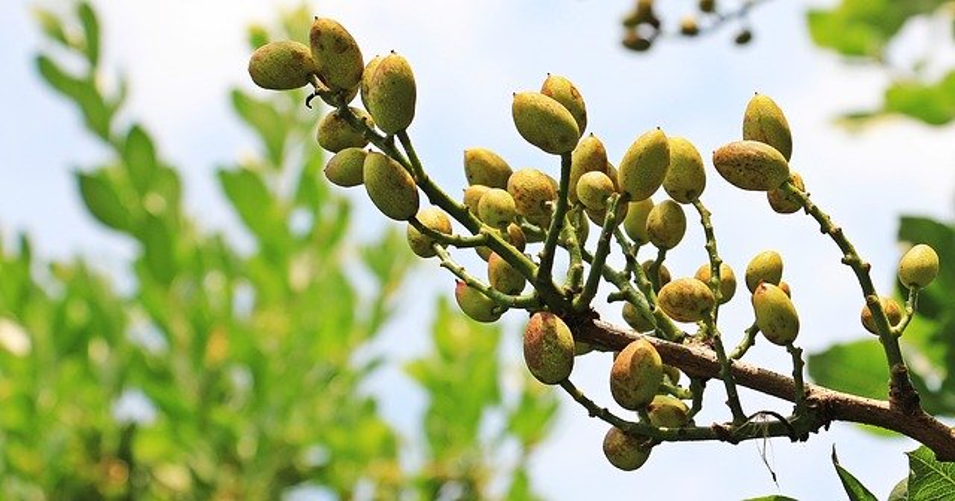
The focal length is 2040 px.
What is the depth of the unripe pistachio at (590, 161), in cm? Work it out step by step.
Opposite edges: (591, 133), (573, 202)
True span ≈ 2.1 cm
Span in the image = √((591 − 573)² + (202 − 133)²) = 71 px
Distance = focal length × true span ÷ span in the image = 2040 × 2.1 ÷ 71 = 60.3 cm
